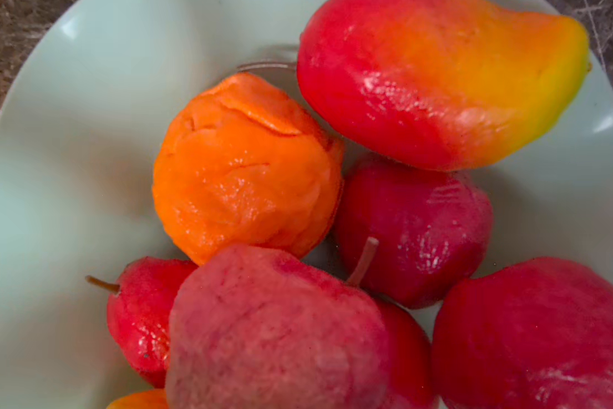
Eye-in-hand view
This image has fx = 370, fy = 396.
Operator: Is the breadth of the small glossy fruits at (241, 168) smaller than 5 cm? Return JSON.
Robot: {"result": false}
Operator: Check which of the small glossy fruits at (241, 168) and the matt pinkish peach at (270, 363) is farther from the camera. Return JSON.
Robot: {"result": "small glossy fruits"}
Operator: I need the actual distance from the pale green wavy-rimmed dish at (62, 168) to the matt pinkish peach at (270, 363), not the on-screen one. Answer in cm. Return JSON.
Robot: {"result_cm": 10.1}
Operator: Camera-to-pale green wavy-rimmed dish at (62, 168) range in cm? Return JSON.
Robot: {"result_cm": 13.5}
